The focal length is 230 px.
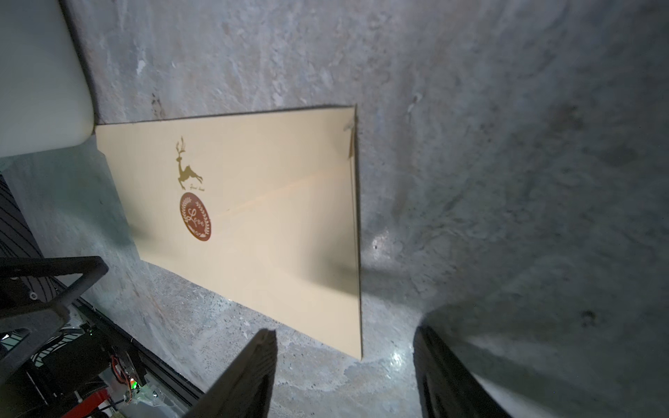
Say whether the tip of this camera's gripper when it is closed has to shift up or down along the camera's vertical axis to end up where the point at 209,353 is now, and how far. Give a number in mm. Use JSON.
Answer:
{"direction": "down", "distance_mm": 68}

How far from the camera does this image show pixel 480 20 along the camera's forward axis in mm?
58

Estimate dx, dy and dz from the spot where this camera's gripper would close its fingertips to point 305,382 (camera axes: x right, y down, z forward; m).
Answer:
(-0.023, 0.054, 0.054)

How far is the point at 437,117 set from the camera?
69mm

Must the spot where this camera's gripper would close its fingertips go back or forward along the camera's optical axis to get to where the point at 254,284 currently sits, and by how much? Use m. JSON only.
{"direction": "forward", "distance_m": 0.044}

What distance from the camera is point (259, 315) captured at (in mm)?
148

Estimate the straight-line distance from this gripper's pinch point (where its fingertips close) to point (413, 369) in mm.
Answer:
38

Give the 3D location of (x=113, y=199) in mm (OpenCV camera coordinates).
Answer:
(-186, -6, 191)

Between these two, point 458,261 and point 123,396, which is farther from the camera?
point 123,396

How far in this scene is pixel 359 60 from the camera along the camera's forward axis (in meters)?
0.073

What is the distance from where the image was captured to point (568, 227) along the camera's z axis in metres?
0.064

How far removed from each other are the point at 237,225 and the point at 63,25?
0.156 metres

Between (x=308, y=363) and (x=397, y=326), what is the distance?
71 millimetres

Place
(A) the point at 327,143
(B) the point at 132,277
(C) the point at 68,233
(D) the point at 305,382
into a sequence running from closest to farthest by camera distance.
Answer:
(A) the point at 327,143
(D) the point at 305,382
(B) the point at 132,277
(C) the point at 68,233

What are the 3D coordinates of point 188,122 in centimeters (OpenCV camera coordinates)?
(-7.8, -4.0, 11.9)

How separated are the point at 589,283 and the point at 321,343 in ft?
0.375

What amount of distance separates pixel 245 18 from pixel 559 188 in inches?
4.47

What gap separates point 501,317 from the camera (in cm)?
8.0

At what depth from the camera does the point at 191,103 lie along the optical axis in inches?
4.48

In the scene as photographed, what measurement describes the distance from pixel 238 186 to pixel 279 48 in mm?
62

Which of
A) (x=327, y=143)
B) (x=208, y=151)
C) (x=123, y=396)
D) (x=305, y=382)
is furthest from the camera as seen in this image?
(x=123, y=396)

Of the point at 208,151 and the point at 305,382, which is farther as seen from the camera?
the point at 305,382

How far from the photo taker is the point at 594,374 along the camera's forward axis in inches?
2.86

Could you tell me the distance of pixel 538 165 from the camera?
0.204ft

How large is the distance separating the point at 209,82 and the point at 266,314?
121 millimetres

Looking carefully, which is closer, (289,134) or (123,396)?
(289,134)

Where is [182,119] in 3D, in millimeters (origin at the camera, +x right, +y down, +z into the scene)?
(-82, -42, 121)
